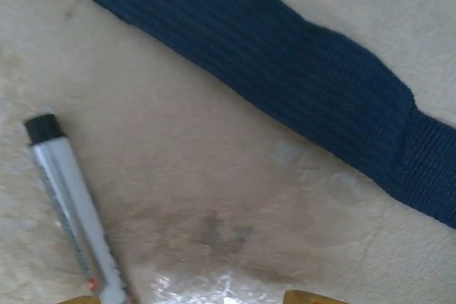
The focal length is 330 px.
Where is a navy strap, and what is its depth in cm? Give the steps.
Position in the image: (309, 77)
Edges: (269, 114), (326, 28)
Size in the image = √((326 - 269)² + (114 - 28)²) = 103 px
True size ≈ 2.5 cm
Distance from the camera = focal length · true size / size in the image = 330 · 2.5 / 103 = 8.0 cm
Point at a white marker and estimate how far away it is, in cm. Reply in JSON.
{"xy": [53, 156], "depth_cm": 9.1}
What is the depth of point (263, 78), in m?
0.086
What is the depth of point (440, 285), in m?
0.099
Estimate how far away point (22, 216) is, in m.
0.104
